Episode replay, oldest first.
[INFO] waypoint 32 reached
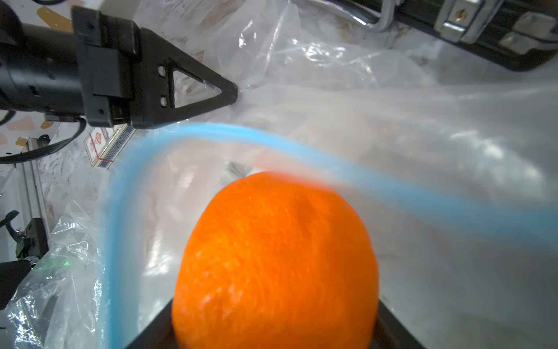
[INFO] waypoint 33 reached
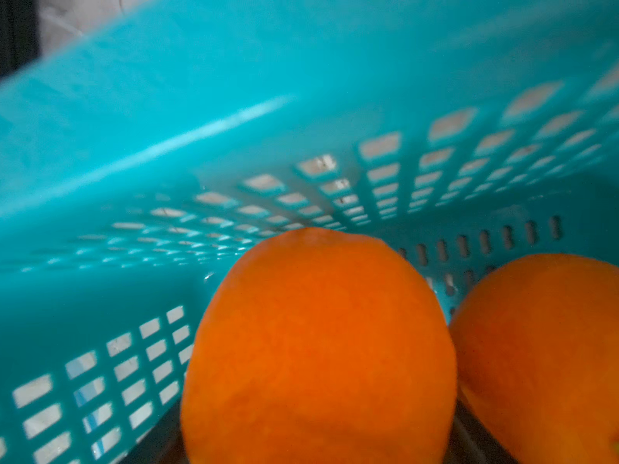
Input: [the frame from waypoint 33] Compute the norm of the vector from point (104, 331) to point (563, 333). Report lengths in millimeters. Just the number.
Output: 162
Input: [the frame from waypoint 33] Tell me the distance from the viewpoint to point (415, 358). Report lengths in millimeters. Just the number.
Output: 61
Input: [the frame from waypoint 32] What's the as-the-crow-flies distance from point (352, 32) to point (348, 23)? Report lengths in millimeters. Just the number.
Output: 11
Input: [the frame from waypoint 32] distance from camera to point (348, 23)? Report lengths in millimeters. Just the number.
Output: 186
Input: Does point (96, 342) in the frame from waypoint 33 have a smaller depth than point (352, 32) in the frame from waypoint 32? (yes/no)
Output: Yes
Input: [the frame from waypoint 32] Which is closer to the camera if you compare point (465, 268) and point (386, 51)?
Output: point (465, 268)
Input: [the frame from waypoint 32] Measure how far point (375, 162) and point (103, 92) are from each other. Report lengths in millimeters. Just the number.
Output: 196
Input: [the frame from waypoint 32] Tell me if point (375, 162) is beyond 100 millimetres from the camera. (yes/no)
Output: Yes
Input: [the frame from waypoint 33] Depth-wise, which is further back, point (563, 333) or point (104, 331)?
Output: point (104, 331)
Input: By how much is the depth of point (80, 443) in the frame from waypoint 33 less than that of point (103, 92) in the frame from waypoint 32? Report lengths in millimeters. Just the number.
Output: 23
